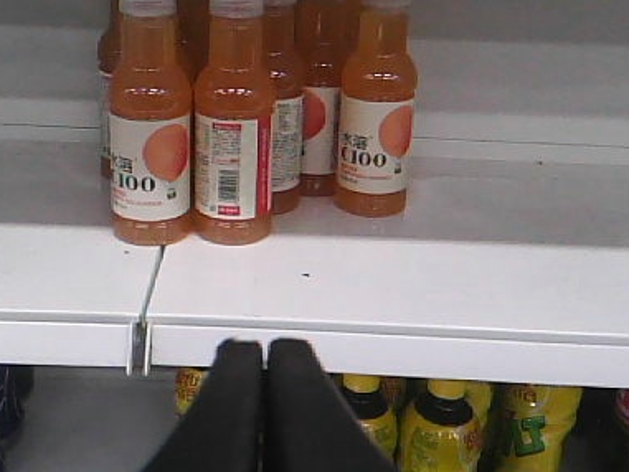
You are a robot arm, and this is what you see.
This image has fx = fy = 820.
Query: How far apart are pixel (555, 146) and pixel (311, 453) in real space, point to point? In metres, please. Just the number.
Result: 0.827
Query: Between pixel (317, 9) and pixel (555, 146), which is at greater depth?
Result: pixel (555, 146)
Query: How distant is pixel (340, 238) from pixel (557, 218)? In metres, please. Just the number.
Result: 0.204
